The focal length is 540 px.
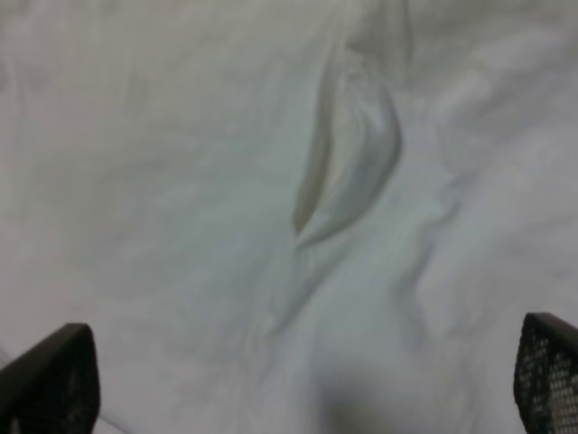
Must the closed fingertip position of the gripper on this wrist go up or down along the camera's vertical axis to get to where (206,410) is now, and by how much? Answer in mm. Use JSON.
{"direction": "down", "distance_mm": 52}

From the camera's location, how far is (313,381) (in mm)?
221

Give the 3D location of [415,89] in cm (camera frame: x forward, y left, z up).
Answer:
(19.3, -4.5, 4.6)

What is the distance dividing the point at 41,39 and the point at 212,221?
4.39 inches

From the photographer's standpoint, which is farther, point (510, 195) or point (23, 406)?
point (510, 195)

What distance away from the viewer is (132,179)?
0.24 metres

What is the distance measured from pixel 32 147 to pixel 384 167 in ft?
0.53

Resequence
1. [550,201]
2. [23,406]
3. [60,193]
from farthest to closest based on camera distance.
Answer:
[60,193]
[550,201]
[23,406]

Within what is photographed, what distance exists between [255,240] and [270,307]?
0.03 meters

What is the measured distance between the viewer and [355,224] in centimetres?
20.6

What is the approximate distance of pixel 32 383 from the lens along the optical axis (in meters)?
0.09

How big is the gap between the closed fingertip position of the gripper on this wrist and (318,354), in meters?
0.10

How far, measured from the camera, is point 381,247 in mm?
204

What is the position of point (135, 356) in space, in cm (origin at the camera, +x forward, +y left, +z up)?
(24.6, 6.8, -6.1)

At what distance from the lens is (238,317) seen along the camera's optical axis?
0.23 m

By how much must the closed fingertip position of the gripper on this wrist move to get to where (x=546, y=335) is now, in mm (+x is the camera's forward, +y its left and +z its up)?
(-12, -46, 8)

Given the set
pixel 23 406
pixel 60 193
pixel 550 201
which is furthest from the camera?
pixel 60 193

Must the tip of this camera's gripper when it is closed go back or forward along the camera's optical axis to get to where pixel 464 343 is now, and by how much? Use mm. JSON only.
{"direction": "forward", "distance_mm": 75}

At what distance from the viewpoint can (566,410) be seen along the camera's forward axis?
0.10 meters

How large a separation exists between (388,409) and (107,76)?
0.587ft

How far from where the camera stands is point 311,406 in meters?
0.22

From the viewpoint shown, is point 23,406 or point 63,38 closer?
point 23,406

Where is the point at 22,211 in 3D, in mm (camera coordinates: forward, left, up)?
(253, 122, 5)

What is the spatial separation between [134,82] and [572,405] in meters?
0.20

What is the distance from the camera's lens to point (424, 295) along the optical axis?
200 millimetres

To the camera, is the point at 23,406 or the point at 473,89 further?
the point at 473,89
